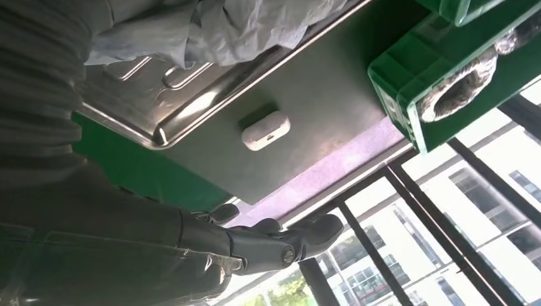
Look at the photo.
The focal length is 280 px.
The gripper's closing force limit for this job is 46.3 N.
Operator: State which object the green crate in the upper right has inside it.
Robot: something shiny and silvery
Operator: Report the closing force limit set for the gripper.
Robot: 46.3 N
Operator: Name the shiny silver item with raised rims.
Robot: a metal tray
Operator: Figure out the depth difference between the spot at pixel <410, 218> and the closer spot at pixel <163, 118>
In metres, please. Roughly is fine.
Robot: 2.15 m
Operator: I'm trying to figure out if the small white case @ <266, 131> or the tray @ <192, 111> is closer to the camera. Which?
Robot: the tray
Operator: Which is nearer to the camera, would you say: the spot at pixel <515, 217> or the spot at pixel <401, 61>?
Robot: the spot at pixel <401, 61>
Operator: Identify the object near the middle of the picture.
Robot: It is a small white rounded case.
